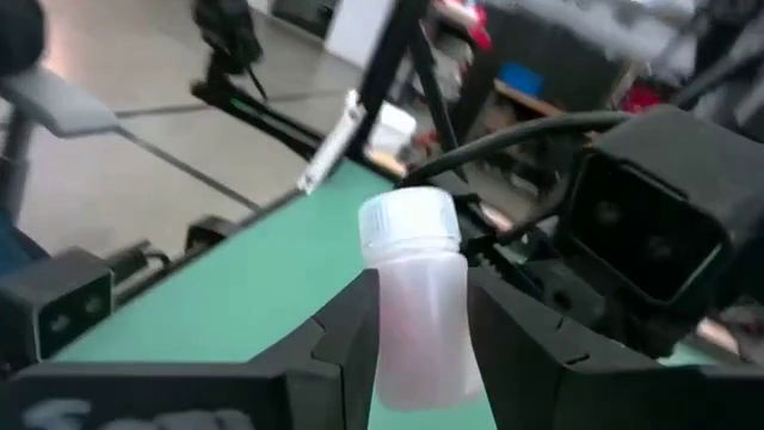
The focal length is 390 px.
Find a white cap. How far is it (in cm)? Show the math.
Position in the image: (410, 214)
Opposite edges: (360, 222), (455, 214)
Apparent size = sqrt((455 - 360)**2 + (222 - 214)**2) = 95 px
Real size ~ 2.9 cm
Distance = focal length * real size / apparent size = 390 * 2.9 / 95 = 11.9 cm
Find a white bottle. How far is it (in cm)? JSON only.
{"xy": [427, 374], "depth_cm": 10.5}
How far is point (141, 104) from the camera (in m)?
2.334
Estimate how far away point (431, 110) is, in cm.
52.9
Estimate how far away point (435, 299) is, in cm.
10.6
